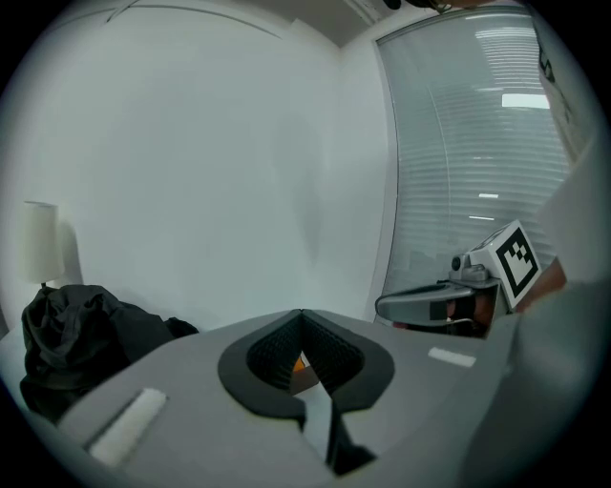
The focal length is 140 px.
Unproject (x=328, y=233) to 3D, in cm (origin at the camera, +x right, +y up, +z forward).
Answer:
(9.7, 4.1, 60.2)

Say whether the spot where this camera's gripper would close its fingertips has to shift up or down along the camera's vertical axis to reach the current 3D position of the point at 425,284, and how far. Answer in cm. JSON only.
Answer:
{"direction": "down", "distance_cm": 6.3}

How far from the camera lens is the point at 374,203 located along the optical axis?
17.80 inches

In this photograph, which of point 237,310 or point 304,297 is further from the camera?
point 304,297

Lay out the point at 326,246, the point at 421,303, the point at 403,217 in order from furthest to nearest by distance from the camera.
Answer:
the point at 326,246 > the point at 403,217 > the point at 421,303

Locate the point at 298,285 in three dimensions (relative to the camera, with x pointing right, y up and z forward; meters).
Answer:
(-0.032, -0.185, 0.606)

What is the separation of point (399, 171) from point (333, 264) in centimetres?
41.8

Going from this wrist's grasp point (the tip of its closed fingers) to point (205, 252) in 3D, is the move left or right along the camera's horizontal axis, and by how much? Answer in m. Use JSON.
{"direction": "left", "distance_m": 0.307}

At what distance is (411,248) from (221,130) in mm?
683

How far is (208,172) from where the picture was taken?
35.3cm

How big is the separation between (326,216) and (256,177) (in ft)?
1.071

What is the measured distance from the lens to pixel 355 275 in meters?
0.493

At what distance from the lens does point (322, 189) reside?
0.619 m

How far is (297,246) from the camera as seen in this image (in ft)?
1.902

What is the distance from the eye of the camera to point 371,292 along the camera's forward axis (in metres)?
0.439

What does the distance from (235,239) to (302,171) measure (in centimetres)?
36.9

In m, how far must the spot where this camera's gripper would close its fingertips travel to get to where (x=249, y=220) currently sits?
0.413

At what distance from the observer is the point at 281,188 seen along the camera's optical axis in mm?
504

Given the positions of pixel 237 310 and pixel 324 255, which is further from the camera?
pixel 324 255

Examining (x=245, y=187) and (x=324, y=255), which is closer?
(x=245, y=187)

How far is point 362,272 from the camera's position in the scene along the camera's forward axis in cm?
47.3

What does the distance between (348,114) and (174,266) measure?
92.6 cm

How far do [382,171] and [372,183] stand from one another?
2.14 inches

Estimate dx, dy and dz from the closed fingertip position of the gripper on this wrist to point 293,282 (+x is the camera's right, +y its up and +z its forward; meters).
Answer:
(-0.059, -0.114, 0.479)

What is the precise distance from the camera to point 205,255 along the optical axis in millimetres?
381

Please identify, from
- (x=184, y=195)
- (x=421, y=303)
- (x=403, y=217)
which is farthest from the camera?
(x=403, y=217)

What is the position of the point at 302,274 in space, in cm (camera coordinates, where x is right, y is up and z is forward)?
(-1.6, -13.9, 61.0)
